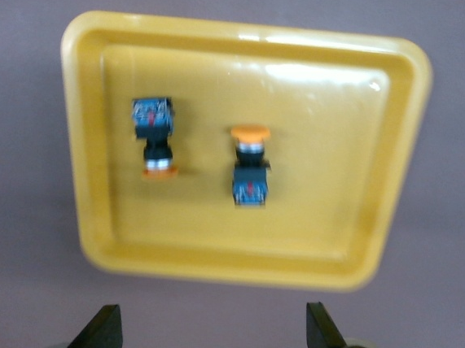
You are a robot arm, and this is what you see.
<question>to point at the tray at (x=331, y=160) how must the gripper move in left right and up down
[a] left by 115 millimeters and down by 75 millimeters [b] right by 115 millimeters and down by 75 millimeters [c] left by 115 millimeters and up by 75 millimeters [d] right by 115 millimeters and up by 75 millimeters</question>
<answer>[d] right by 115 millimeters and up by 75 millimeters</answer>
